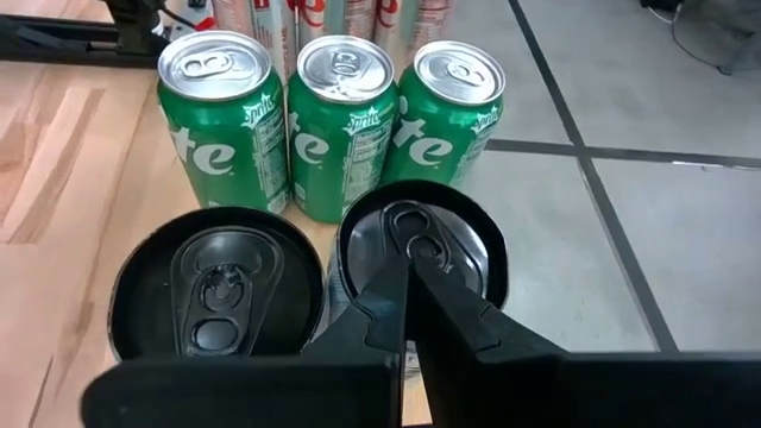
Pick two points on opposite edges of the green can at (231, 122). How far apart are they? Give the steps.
True size ~ 5.8 cm
Edges: (169, 127), (283, 119)
Size in pixels = sqrt((283 - 169)**2 + (127 - 119)**2) = 114 px
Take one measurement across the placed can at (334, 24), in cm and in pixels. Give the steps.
True size ~ 6.1 cm
Edges: (299, 24), (373, 24)
Size in pixels = 373 - 299 = 74 px
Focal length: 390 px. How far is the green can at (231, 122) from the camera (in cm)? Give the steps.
Depth = focal length * true size / size in pixels = 390 * 5.8 / 114 = 19.8 cm
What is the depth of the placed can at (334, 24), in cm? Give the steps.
Depth = focal length * true size / size in pixels = 390 * 6.1 / 74 = 32.1 cm
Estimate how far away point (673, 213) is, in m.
1.666
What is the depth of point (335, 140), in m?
0.211
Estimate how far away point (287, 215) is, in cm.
29.2
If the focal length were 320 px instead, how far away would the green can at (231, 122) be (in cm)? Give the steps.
Depth = focal length * true size / size in pixels = 320 * 5.8 / 114 = 16.3 cm
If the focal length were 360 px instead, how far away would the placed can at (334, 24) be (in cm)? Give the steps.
Depth = focal length * true size / size in pixels = 360 * 6.1 / 74 = 29.7 cm
